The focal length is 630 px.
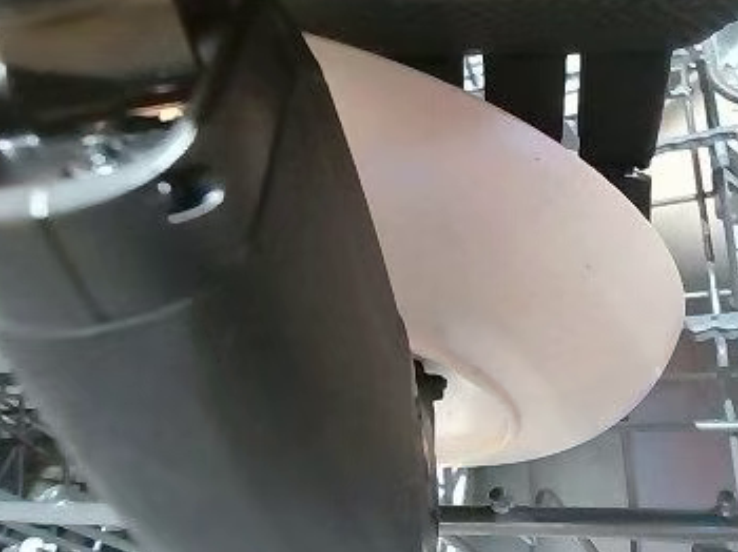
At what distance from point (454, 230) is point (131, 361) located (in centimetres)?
5.3

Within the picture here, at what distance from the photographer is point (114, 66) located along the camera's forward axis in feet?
0.177

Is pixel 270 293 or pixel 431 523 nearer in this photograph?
pixel 270 293

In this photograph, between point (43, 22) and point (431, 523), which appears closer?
point (43, 22)

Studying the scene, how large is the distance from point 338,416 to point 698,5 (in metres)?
0.063

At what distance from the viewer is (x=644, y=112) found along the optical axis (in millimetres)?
130

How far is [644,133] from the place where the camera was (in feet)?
0.442

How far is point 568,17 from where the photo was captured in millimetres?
79

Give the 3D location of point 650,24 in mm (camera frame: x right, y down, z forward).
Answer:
(37, -33, 80)

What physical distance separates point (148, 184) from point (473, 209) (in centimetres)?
5.5

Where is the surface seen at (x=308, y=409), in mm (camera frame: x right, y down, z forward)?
(-6, 13, 65)

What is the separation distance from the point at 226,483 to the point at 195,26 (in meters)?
0.042

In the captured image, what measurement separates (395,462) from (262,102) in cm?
4.3

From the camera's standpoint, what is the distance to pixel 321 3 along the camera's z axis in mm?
82

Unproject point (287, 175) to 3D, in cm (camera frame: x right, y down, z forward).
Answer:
(-0.7, -0.9, 5.8)

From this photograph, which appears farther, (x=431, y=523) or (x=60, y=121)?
(x=431, y=523)

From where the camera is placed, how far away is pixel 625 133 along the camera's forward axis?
135 millimetres

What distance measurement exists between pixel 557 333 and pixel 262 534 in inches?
2.62

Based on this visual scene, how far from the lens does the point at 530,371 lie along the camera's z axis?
121 mm

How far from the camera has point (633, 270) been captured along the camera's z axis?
4.43 inches

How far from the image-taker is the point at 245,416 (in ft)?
0.206
